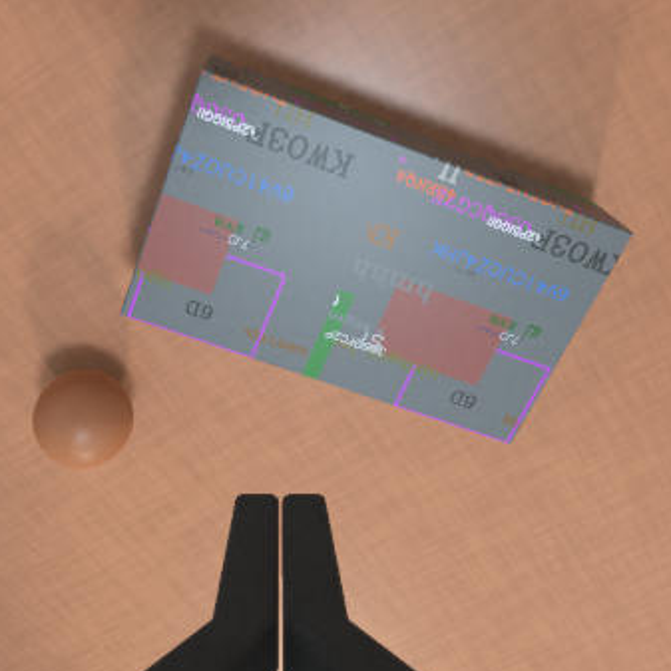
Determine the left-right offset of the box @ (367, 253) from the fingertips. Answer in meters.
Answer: right: 0.038
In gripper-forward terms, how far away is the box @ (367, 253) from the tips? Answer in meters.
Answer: 0.209
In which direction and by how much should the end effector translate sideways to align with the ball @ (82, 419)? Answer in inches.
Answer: left: 3.8
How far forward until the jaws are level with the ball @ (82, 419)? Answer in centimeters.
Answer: 20.8
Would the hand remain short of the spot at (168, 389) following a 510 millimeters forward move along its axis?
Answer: no
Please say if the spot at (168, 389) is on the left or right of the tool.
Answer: left
